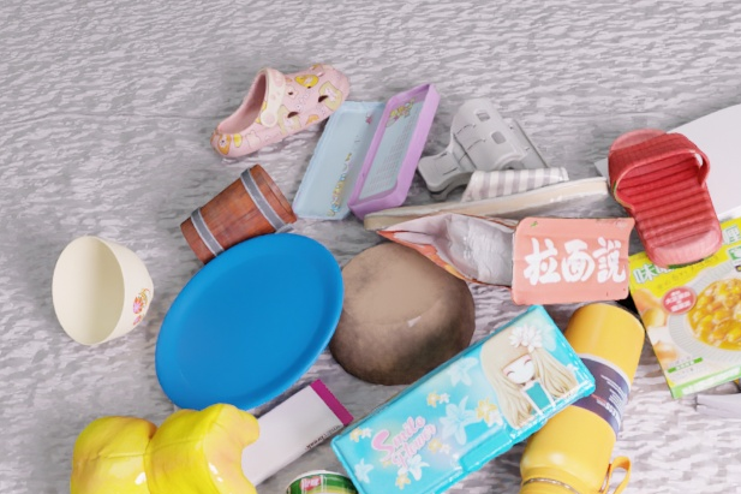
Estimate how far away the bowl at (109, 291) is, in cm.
121.7
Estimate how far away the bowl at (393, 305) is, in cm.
114.9
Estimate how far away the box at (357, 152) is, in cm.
134.2
